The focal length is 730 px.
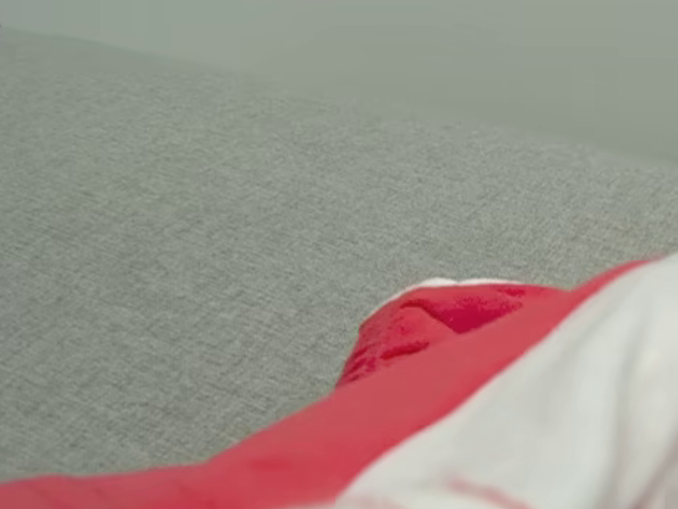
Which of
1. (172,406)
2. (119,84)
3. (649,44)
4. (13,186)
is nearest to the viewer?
(172,406)

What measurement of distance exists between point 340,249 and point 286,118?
11.2 centimetres

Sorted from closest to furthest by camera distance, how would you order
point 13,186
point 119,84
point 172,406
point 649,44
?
1. point 172,406
2. point 13,186
3. point 119,84
4. point 649,44

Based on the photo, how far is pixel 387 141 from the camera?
0.298 meters

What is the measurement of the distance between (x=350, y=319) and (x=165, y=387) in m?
0.048

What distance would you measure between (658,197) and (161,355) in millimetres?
171

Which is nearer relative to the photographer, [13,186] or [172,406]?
[172,406]

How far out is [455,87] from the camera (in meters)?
0.673

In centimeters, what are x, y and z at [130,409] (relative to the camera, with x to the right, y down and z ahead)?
(-4.8, 3.7, 18.2)

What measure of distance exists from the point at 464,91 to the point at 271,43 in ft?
0.725

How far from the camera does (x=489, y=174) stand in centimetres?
27.1

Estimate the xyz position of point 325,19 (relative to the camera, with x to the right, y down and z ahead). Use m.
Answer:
(-0.011, -0.217, 0.725)

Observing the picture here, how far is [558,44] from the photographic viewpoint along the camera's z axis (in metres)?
0.584

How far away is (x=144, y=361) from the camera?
0.195 metres

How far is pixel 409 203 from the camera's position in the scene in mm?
252

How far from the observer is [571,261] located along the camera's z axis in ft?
0.707

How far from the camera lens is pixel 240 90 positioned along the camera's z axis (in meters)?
0.354

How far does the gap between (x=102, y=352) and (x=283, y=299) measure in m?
0.046

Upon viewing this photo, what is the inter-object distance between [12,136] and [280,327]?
0.567 ft

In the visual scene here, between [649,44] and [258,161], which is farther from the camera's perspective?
[649,44]

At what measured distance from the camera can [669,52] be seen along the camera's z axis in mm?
525

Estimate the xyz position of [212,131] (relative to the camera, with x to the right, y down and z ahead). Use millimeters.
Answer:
(-48, -47, 314)
